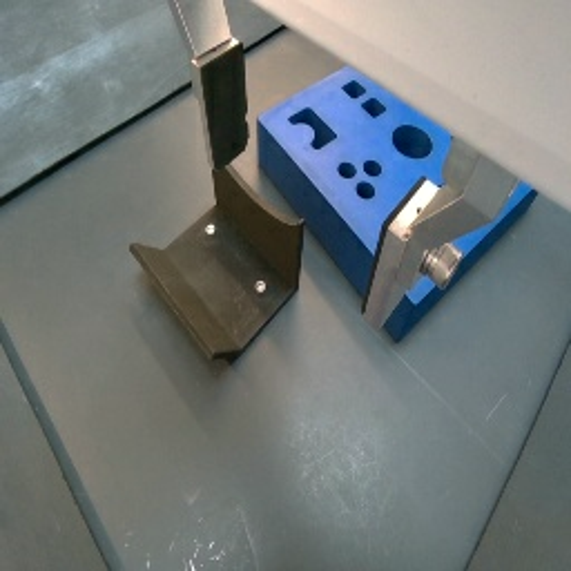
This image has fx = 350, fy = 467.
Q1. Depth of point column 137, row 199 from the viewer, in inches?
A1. 15.5 in, roughly.

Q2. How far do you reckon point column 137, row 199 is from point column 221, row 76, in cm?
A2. Just about 27.8 cm.

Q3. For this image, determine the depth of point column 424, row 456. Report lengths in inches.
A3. Close to 10.9 in.

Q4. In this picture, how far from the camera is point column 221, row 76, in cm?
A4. Roughly 15.0 cm from the viewpoint.

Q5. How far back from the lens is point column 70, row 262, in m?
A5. Approximately 0.353 m.

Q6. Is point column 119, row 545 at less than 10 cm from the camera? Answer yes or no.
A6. no

